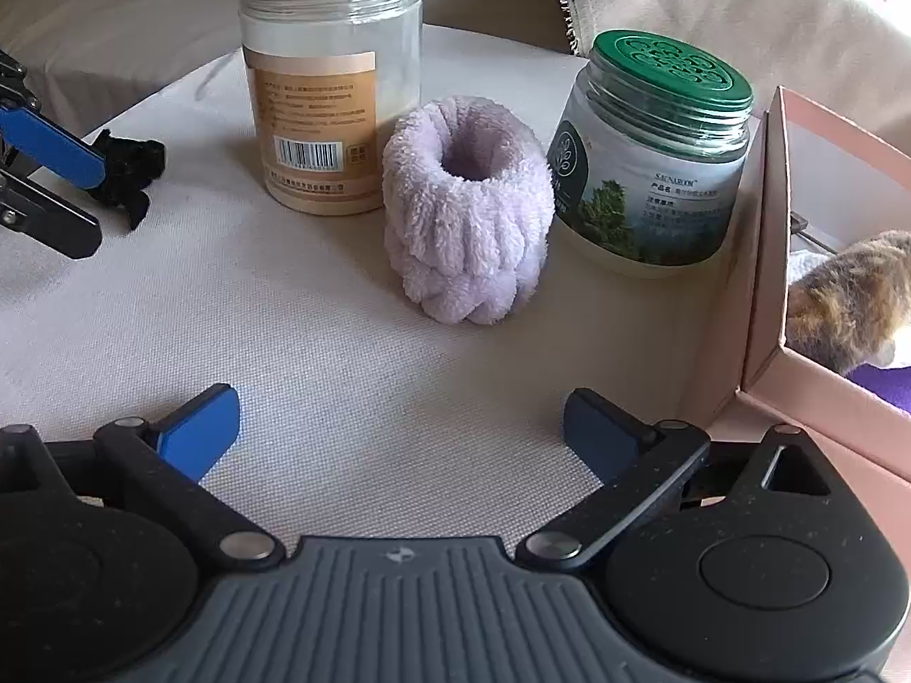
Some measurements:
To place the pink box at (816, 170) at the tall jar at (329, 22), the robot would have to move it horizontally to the left in the image.
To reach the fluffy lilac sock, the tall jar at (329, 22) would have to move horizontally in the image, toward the right.
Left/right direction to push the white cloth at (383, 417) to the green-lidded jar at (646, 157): right.
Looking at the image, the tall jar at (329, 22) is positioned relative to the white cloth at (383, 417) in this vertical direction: up.
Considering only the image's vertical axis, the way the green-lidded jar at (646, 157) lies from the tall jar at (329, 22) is down.
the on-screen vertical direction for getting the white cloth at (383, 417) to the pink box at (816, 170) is up
